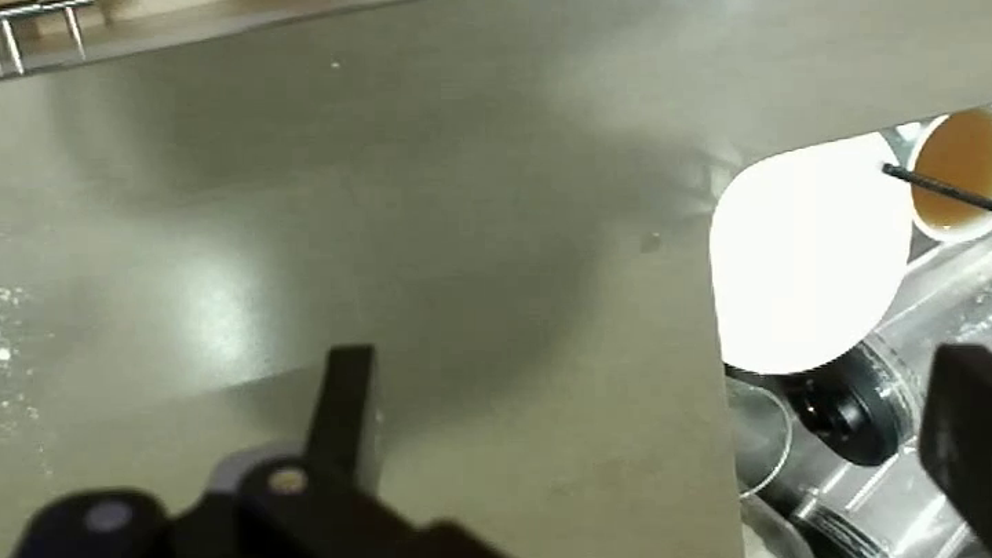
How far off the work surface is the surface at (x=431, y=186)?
Its height is 0.0 cm.

